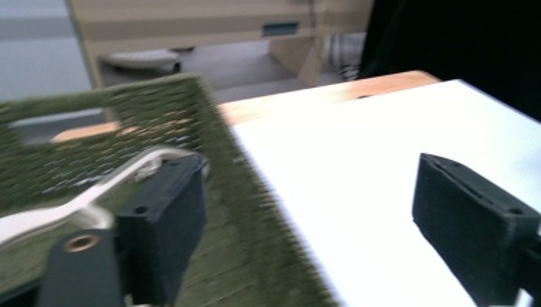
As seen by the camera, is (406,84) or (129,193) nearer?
(129,193)

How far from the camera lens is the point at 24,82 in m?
1.18

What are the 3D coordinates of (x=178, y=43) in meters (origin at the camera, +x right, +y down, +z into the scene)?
(-0.416, -0.500, 1.400)

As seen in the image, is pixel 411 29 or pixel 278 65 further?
pixel 278 65

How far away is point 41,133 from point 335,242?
1463 mm

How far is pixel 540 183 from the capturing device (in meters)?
0.43

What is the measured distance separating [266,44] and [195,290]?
2.28 m

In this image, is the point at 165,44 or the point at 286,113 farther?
the point at 165,44

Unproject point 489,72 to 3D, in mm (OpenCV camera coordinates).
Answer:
(796, -293, 1090)

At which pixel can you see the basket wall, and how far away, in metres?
(260, 219), 0.231 metres

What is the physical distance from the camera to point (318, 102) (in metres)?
0.59

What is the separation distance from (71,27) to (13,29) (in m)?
0.17

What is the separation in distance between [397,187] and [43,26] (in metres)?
1.30

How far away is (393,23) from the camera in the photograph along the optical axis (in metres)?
1.38

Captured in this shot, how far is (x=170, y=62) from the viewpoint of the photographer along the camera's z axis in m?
1.81

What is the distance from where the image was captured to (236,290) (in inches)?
10.66

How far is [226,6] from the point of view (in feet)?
4.56

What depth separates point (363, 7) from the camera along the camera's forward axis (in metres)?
1.68

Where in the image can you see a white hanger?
[41, 219]
